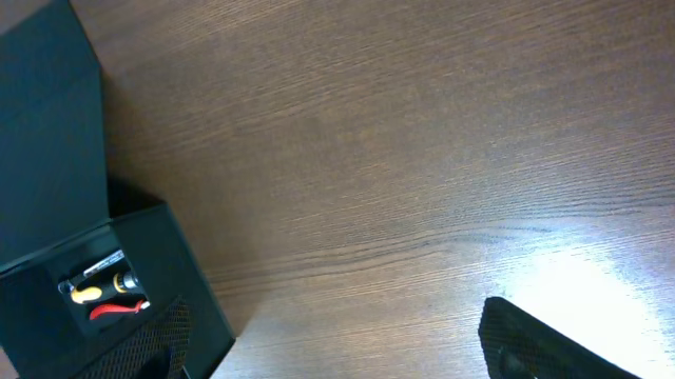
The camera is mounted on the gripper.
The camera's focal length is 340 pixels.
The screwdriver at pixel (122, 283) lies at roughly 388 millimeters from the camera.
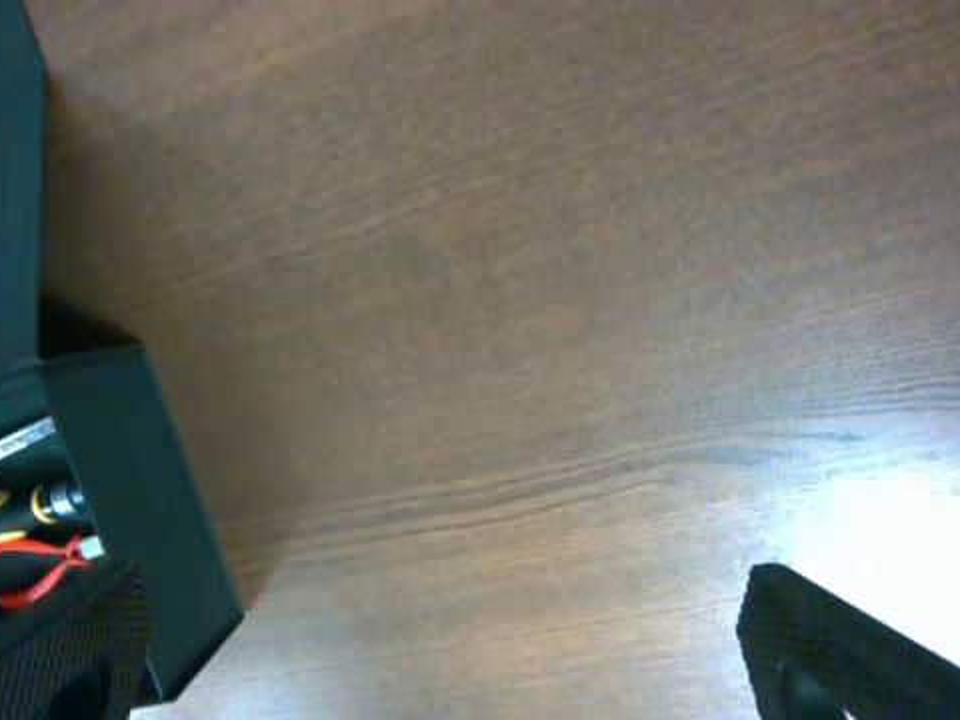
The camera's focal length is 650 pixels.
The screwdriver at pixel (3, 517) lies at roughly 385 millimeters from the camera.
